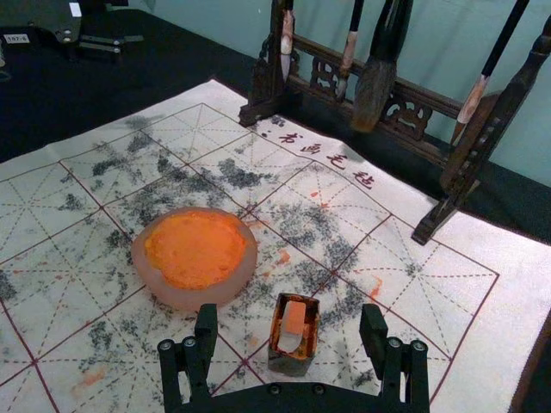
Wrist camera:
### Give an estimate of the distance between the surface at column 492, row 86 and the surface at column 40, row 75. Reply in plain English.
Roughly 607 mm.

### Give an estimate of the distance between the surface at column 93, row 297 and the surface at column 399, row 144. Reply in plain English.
Roughly 297 mm.

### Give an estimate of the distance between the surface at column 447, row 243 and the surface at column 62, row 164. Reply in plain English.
Roughly 398 mm.

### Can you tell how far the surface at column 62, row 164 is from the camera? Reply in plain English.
The depth is 364 mm.

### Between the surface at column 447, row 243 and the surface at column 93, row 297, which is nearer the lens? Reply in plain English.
The surface at column 93, row 297 is closest.

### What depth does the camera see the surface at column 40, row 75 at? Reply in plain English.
Around 510 mm.

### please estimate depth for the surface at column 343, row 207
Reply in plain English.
Estimated at 321 mm.

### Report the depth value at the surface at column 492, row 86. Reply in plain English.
The camera is 349 mm from the surface at column 492, row 86.

